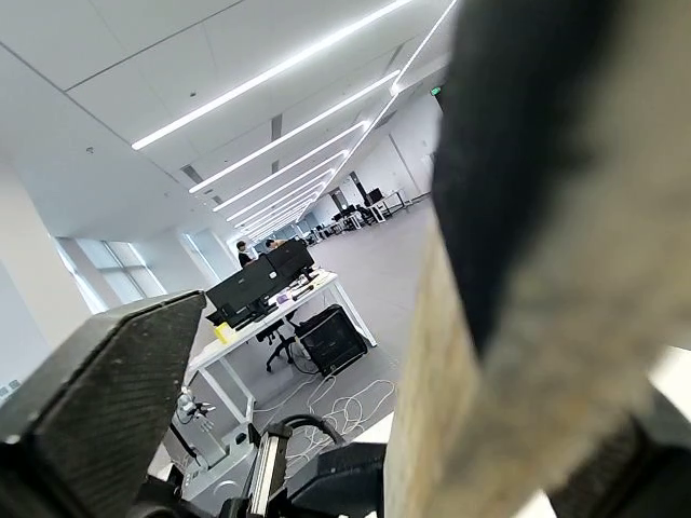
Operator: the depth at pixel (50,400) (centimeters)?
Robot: 5.5 cm
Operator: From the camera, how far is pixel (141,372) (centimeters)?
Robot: 7.4 cm
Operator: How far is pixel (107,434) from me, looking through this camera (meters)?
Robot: 0.064 m
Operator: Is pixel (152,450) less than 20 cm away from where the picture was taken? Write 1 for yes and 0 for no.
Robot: 1
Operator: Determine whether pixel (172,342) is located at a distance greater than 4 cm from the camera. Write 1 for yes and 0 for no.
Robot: 1
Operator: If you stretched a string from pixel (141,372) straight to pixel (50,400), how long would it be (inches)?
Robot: 0.8 in
